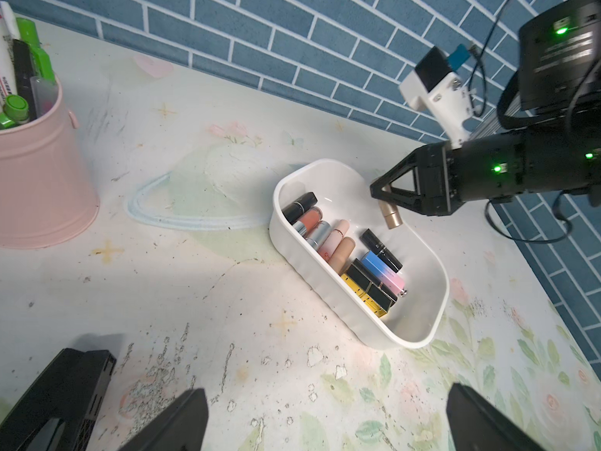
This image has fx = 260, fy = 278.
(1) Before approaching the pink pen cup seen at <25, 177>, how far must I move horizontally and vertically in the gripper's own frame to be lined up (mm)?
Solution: 210 mm to the left / 46 mm up
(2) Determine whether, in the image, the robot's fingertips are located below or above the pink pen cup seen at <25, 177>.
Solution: below
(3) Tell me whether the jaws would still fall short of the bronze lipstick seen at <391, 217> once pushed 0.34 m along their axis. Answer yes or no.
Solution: no
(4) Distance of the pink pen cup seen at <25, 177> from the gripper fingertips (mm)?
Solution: about 246 mm
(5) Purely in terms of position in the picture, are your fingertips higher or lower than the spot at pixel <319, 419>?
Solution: higher
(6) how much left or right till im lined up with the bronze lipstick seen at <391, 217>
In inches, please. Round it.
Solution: 3 in to the right
